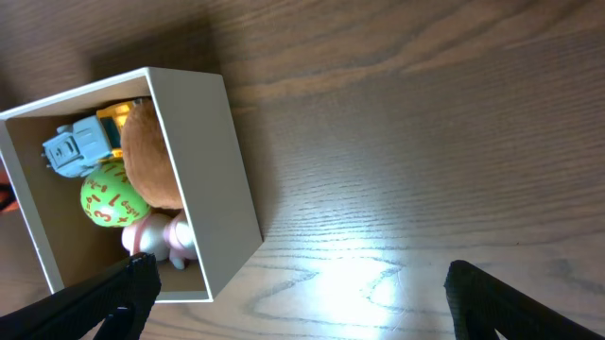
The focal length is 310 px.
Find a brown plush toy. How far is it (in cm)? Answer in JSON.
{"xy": [147, 164], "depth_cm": 25.2}
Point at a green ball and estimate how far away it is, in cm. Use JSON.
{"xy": [114, 206], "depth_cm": 29.6}
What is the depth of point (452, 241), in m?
0.283
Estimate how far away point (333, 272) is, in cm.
32.4
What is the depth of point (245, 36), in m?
0.295
